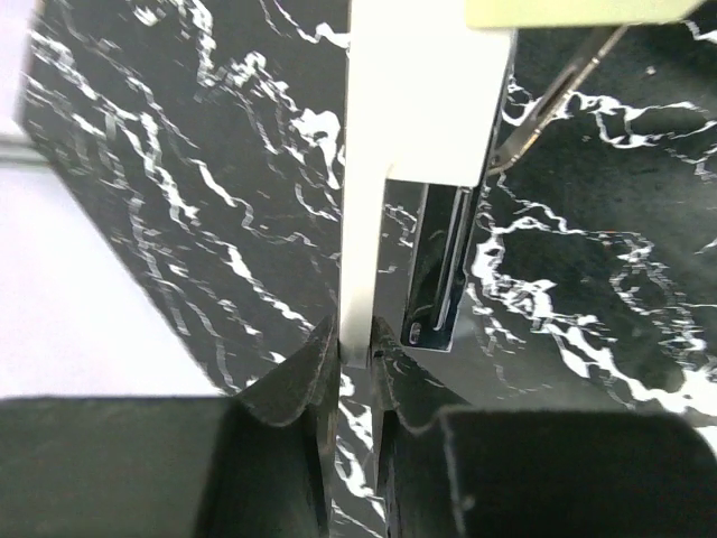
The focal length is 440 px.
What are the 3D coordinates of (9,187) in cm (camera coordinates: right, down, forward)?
(-39.8, -9.7, 49.0)

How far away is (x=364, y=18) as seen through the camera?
0.079 m

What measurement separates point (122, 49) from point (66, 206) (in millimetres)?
202

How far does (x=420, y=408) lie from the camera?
7.5 cm

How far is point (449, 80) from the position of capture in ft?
0.270

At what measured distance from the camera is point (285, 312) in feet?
1.064

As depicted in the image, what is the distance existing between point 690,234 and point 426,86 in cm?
16.9

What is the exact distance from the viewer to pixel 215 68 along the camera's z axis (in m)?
0.333

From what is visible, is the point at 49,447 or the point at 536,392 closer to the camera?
the point at 49,447

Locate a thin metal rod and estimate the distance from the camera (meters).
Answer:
[549,96], 0.211 meters

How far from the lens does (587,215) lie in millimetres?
209

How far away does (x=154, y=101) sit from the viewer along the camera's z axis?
38.0 cm

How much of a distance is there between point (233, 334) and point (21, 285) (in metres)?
0.223

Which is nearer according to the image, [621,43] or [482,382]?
[621,43]

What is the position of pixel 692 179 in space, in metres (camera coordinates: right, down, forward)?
(0.143, -0.040, 0.185)

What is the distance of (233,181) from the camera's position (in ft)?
1.107

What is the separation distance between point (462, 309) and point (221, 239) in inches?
8.08

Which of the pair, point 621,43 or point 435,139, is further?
point 621,43

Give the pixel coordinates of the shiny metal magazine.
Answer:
(439,269)
